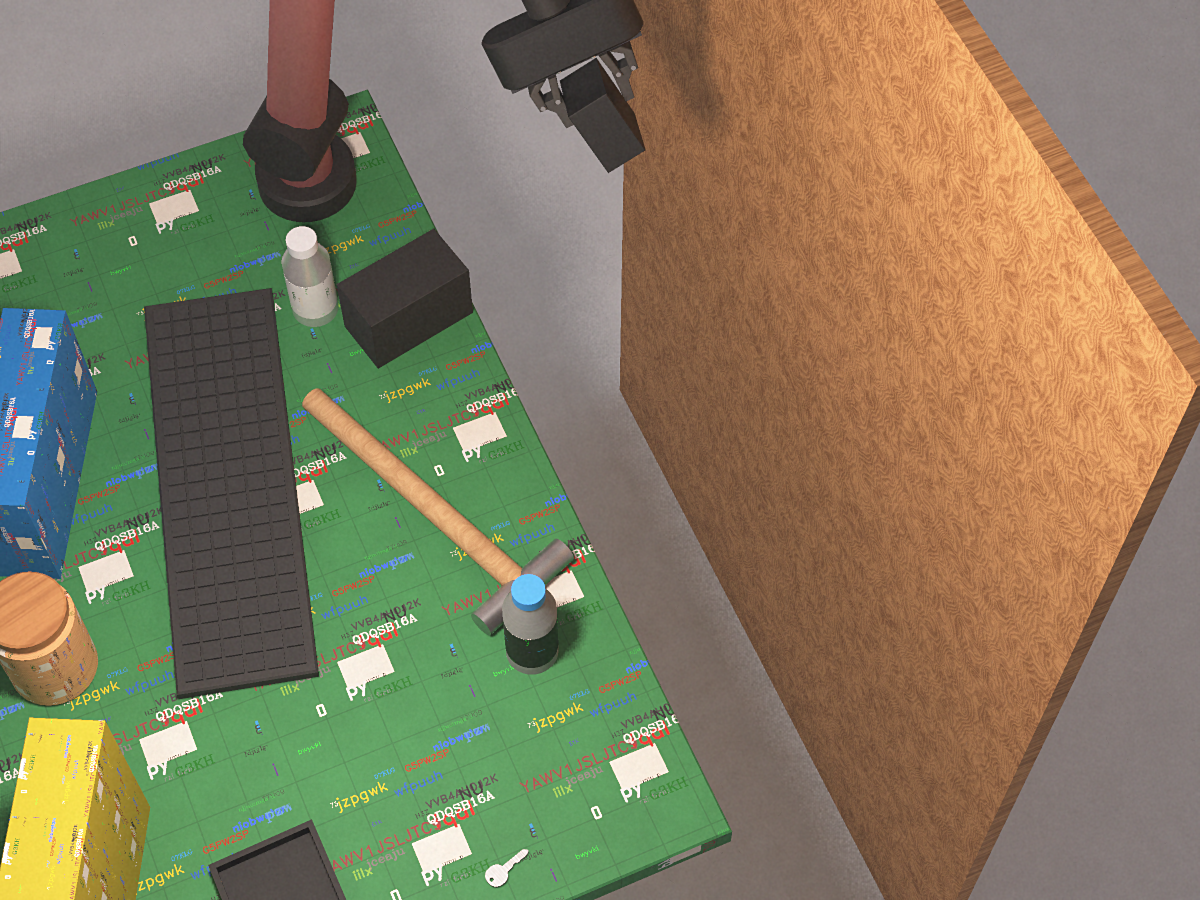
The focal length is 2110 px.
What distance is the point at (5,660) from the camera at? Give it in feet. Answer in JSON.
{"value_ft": 6.1}
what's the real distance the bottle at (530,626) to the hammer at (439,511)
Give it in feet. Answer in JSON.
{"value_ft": 0.6}
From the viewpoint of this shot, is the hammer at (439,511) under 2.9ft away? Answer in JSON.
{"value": false}
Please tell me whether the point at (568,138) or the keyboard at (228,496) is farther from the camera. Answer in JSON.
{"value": "point at (568,138)"}
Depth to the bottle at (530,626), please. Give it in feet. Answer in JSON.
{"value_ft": 6.1}
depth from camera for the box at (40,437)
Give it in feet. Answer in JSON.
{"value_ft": 6.3}
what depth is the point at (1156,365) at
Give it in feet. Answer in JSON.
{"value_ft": 4.9}
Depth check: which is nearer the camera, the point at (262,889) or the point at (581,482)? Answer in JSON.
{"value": "point at (262,889)"}
